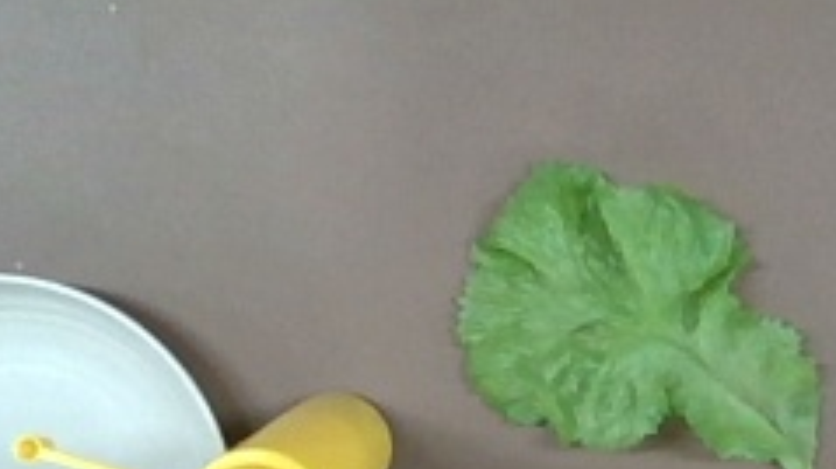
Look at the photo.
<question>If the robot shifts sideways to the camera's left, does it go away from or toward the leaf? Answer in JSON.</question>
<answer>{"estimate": "away from"}</answer>
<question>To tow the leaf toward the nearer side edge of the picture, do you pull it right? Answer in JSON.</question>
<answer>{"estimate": "yes"}</answer>
